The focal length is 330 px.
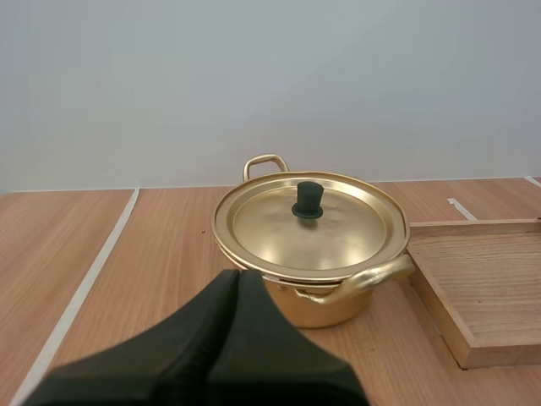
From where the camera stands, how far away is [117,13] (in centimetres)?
37.6

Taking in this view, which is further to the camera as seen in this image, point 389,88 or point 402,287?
point 389,88

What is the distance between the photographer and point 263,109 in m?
0.447

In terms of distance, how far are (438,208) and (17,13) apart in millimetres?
564

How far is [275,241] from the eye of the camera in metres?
0.264

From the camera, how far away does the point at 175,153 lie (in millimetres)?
470

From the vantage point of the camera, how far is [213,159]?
1.569 feet

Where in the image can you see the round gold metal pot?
(325, 310)

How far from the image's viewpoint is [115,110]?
433 millimetres

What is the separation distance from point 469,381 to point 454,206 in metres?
0.269

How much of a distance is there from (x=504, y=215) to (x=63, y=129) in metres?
0.600

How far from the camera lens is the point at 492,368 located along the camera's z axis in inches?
9.71

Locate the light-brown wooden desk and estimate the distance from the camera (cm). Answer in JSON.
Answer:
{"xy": [153, 254], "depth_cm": 36.1}

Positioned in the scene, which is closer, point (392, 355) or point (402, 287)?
point (392, 355)

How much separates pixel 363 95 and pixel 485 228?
8.85 inches

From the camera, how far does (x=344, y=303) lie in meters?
0.251

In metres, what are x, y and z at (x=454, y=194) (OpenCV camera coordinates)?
(0.264, -0.007, 0.483)

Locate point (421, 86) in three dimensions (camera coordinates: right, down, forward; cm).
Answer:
(19.9, -15.3, 44.7)

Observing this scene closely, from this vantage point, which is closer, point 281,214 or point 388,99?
point 281,214
